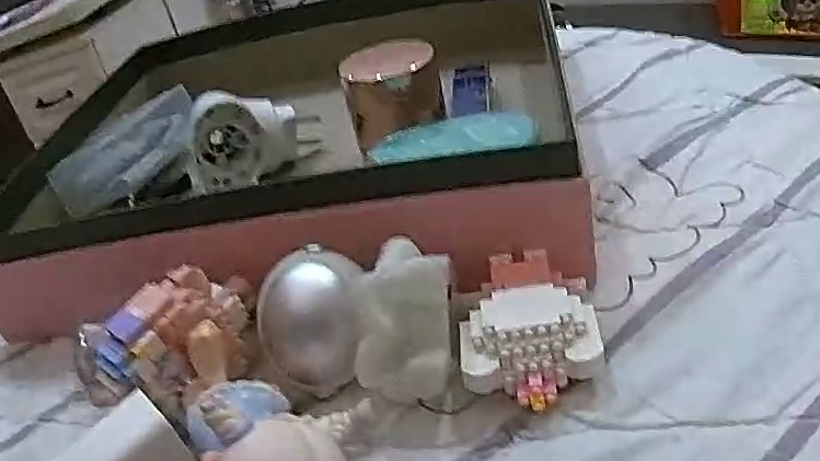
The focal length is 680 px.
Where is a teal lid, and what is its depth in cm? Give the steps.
Position in the image: (457, 133)
Edges: (372, 147), (534, 125)
Size in the image = √((534 - 372)² + (147 - 125)²) = 163 px
Real size ≈ 6.5 cm
Distance from the camera = focal length · real size / size in the image = 680 · 6.5 / 163 = 27.1 cm
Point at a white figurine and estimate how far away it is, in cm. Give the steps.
Position in the image: (407, 325)
Edges: (405, 238), (405, 405)
Size in the image = 405 - 238 = 167 px
Real size ≈ 5.2 cm
Distance from the camera = focal length · real size / size in the image = 680 · 5.2 / 167 = 21.2 cm
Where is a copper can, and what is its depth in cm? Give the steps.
Position in the image: (389, 88)
Edges: (347, 105), (439, 78)
Size in the image = √((439 - 347)² + (105 - 78)²) = 96 px
Real size ≈ 4.4 cm
Distance from the camera = focal length · real size / size in the image = 680 · 4.4 / 96 = 31.2 cm
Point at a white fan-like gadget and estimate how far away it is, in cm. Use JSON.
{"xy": [229, 137], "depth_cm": 31.4}
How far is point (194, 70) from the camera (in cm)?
43.2
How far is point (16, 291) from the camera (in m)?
0.269
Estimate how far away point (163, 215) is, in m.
0.236
